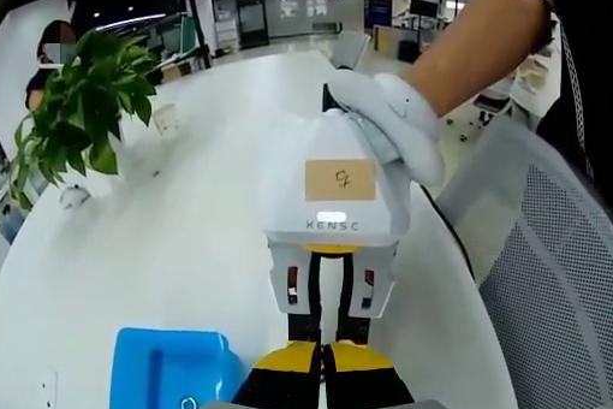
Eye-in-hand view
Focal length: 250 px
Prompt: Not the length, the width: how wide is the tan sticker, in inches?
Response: Best guess: 0.6 inches.

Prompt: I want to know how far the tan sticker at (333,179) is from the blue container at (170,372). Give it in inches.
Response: Just about 9.7 inches.

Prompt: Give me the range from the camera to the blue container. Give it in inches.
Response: 7.6 inches or so.

